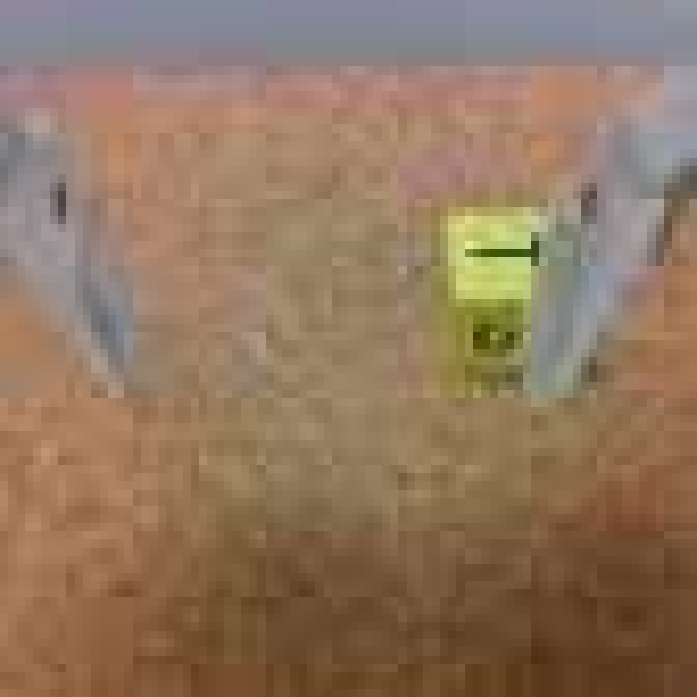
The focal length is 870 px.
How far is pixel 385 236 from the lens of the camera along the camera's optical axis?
0.972 ft

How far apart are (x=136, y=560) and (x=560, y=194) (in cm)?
18.7

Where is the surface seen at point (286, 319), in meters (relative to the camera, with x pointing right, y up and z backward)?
(-0.022, 0.010, -0.275)

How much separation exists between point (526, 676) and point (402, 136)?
0.649 feet

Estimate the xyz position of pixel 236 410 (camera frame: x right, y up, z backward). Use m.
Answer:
(-0.035, -0.018, -0.254)

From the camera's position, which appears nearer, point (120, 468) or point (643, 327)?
point (120, 468)

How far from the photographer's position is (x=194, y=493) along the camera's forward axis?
0.780 ft

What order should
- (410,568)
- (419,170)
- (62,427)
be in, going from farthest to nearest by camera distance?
(419,170) > (62,427) > (410,568)

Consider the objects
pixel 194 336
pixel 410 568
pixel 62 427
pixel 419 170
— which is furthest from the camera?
pixel 419 170

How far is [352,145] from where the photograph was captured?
324 mm

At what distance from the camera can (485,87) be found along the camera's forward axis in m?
0.344

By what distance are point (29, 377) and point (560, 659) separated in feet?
0.549

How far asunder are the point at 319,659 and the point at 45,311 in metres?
0.140

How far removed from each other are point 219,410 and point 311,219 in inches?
3.23

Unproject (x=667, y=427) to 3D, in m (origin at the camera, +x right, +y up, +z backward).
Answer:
(0.089, -0.022, -0.252)

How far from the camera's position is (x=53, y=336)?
0.269 meters

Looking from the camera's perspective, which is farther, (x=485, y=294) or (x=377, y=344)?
(x=377, y=344)

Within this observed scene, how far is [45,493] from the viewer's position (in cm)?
23.7

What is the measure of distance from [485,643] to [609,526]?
1.86 inches

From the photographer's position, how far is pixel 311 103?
0.338 m

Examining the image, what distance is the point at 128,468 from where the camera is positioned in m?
0.242

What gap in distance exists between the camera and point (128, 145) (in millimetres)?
323
